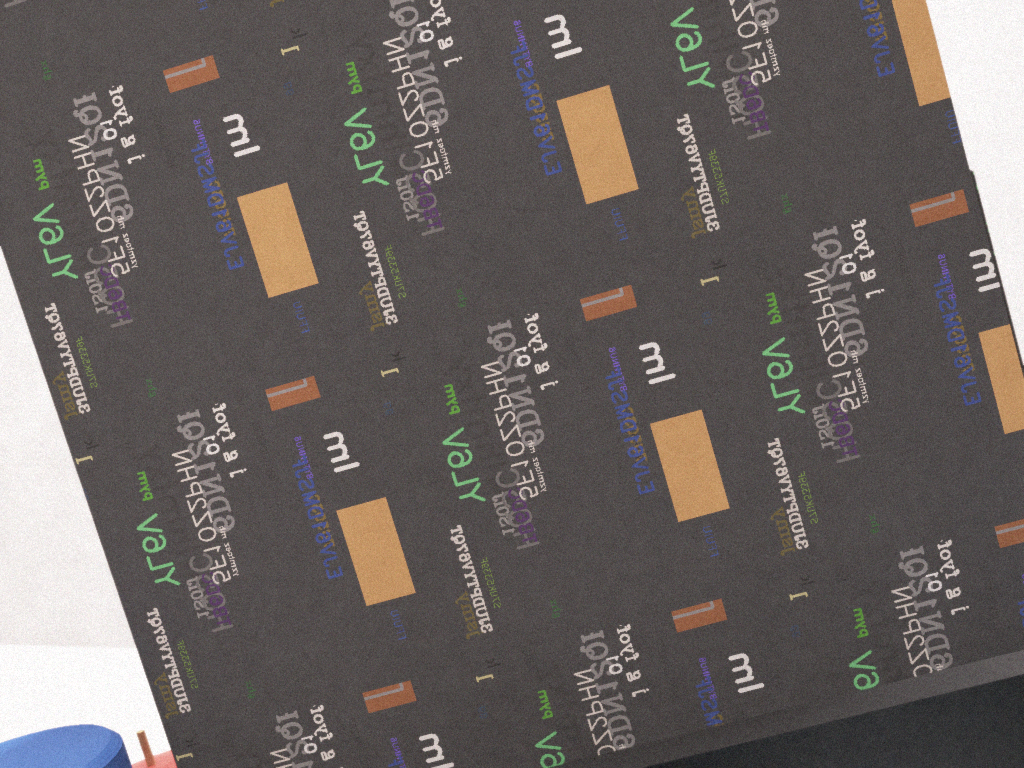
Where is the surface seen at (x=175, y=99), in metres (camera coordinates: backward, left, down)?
(-0.347, 0.069, -0.058)

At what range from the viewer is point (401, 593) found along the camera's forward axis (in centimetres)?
36.0

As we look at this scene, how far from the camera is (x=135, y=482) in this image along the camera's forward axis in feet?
1.182

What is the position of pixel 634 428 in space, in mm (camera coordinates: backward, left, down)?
(-350, -25, 9)

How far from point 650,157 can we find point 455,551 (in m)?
0.091

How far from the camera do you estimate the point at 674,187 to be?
342 millimetres

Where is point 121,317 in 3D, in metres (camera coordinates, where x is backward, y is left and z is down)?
(-0.355, 0.081, -0.014)

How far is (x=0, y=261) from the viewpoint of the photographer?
3.162 m

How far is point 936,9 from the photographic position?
123.20 inches

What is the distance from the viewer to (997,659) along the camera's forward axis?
0.810 ft

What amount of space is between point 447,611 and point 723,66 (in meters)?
0.126

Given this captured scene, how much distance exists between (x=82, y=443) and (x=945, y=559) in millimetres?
182

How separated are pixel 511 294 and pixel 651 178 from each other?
0.037 metres

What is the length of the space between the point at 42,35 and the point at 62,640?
10.055 ft

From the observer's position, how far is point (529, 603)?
358 millimetres

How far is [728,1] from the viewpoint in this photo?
33.5cm

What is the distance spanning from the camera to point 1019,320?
3209mm

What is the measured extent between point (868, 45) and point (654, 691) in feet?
0.458
